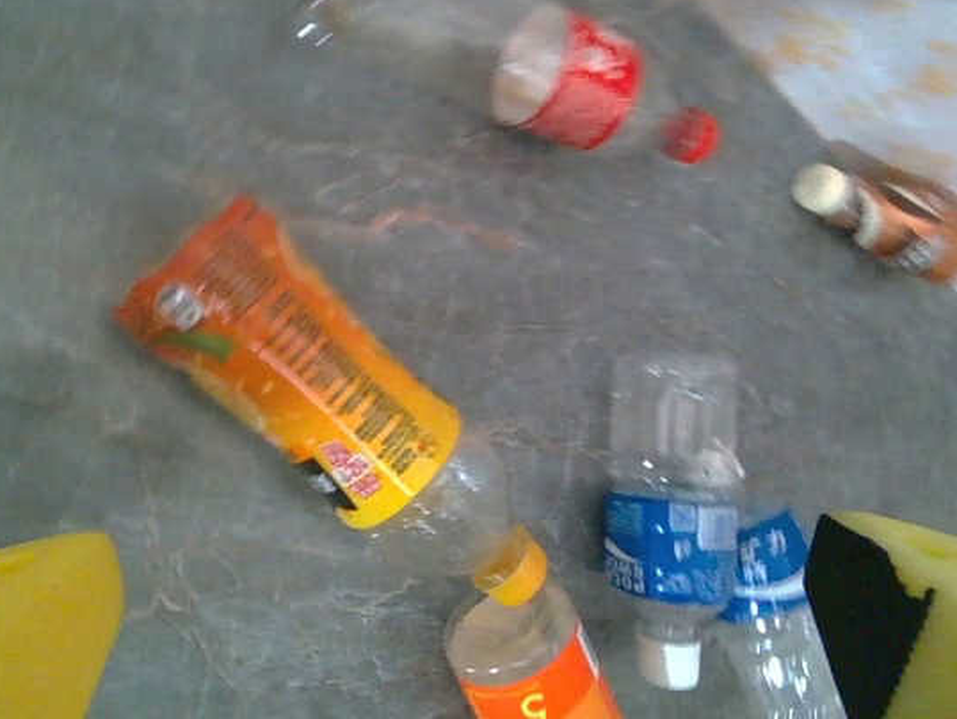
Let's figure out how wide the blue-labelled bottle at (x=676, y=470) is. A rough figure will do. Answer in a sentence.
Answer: The blue-labelled bottle at (x=676, y=470) measures 62mm across.
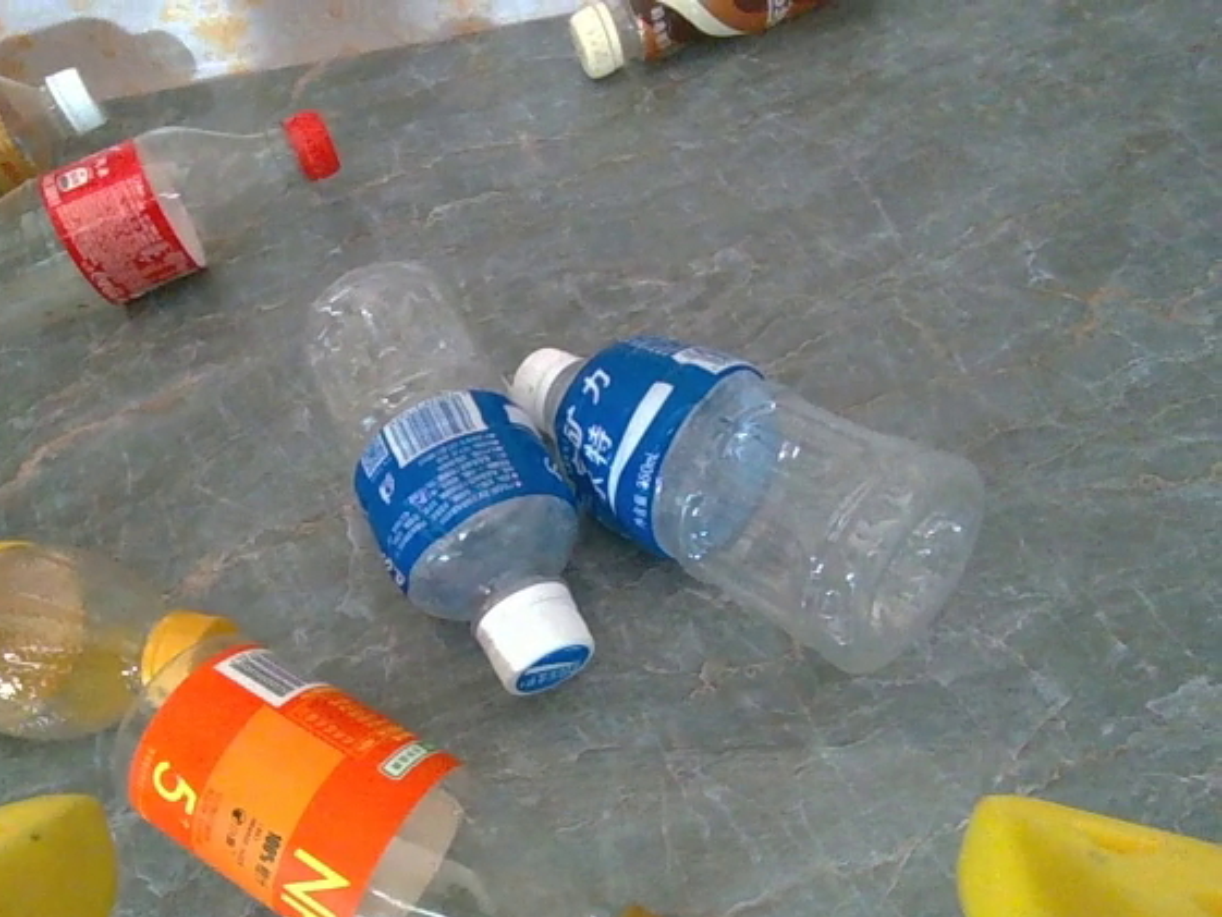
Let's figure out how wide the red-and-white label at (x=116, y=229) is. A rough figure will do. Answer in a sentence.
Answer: The red-and-white label at (x=116, y=229) measures 44mm across.
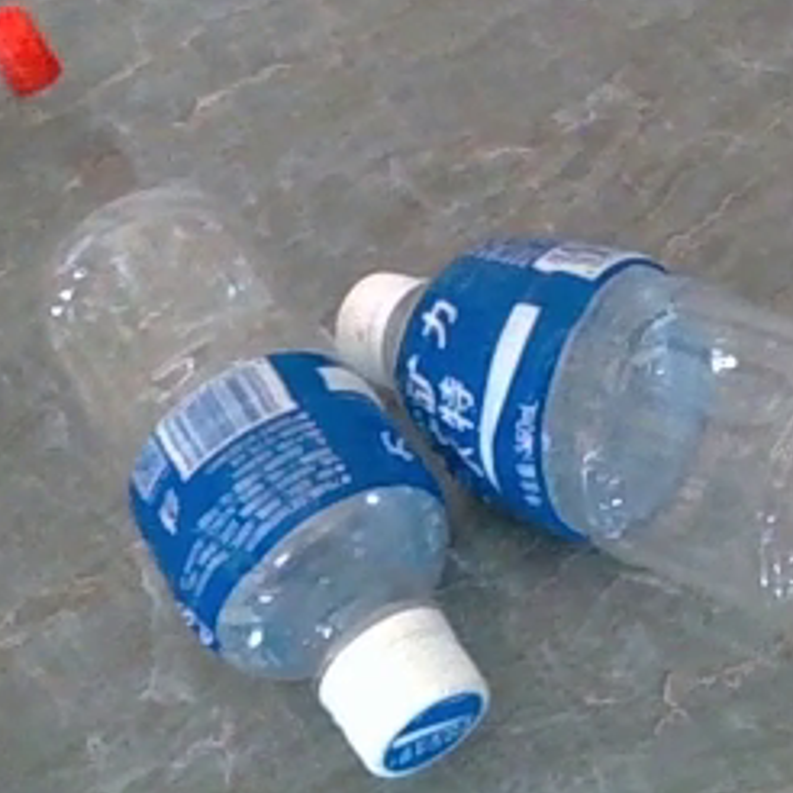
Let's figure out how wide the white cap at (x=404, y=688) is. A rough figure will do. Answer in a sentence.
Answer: The white cap at (x=404, y=688) measures 30mm across.
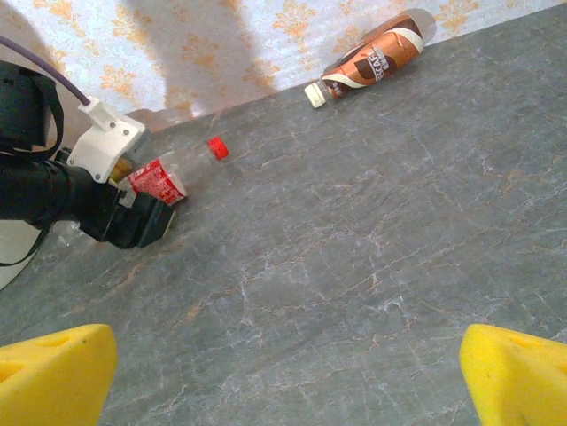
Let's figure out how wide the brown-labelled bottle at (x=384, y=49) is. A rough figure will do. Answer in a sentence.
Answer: The brown-labelled bottle at (x=384, y=49) measures 60mm across.
